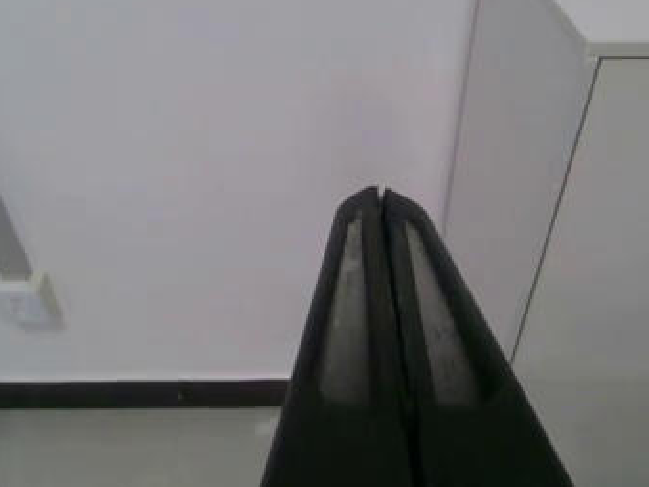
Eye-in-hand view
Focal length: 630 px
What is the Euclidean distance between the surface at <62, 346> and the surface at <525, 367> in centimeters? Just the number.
69.3
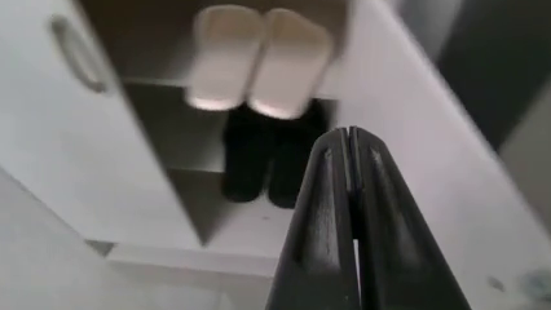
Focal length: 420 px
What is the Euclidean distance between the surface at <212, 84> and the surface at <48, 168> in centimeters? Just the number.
35.8
